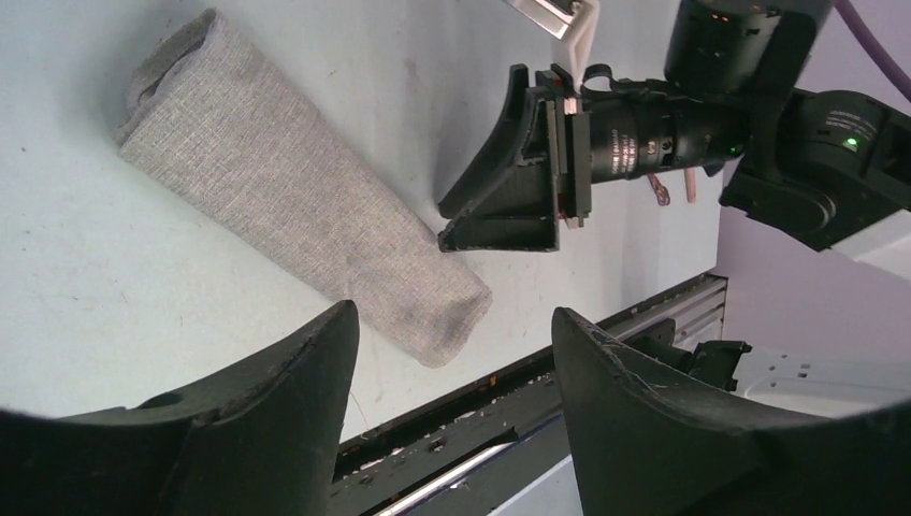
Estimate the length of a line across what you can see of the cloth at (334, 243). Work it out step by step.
Physical size ≈ 26.6 cm
Edge pixels: (146, 61), (451, 357)
Size in pixels = sqrt((451 - 146)^2 + (357 - 61)^2) = 425 px
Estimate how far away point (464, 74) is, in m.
0.367
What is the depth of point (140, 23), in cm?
22.8
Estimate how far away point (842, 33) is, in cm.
63.0
